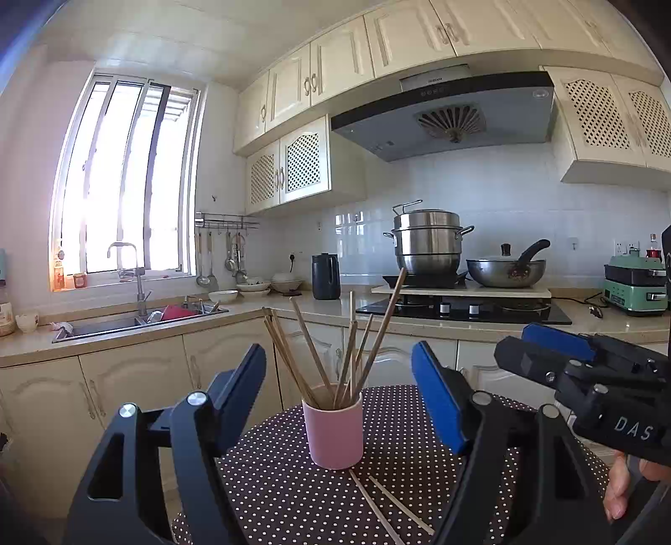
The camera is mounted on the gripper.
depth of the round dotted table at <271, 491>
0.247 m
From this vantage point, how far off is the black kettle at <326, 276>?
1.261 m
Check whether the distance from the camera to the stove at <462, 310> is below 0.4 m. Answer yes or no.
no
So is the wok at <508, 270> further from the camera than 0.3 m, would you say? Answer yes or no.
yes
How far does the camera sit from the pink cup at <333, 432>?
0.283 m
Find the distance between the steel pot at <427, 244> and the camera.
0.889 m
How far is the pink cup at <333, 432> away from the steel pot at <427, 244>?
0.760 m
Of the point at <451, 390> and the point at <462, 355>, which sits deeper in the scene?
the point at <462, 355>
